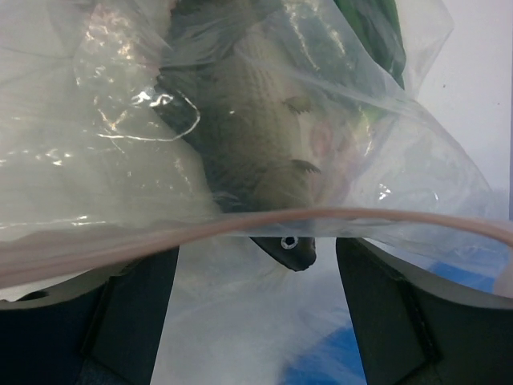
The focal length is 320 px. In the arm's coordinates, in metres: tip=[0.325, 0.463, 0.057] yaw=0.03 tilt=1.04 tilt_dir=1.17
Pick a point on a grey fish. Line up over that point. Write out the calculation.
Grey fish: at (244, 136)
Spot straight below the gripper: (220, 232)
Offset right in the picture ≈ 0.007 m
Offset up in the picture ≈ 0.052 m
Picture right, in the arm's axes = (cos(yaw), sin(yaw)) = (cos(0.03), sin(0.03)) = (1.000, 0.030)
Picture up, in the arm's axes = (-sin(yaw), cos(yaw)) = (-0.030, 1.000)
Move = offset right × picture right + offset up × picture up = 0.007 × (1.000, 0.030) + 0.052 × (-0.030, 1.000) = (0.005, 0.052) m
Goal = tip + move = (0.325, 0.463) + (0.005, 0.052) = (0.330, 0.515) m
Distance to move = √(0.005² + 0.052²) = 0.052 m
Already lined up (within 0.02 m)? 0.052 ≥ 0.02, so no
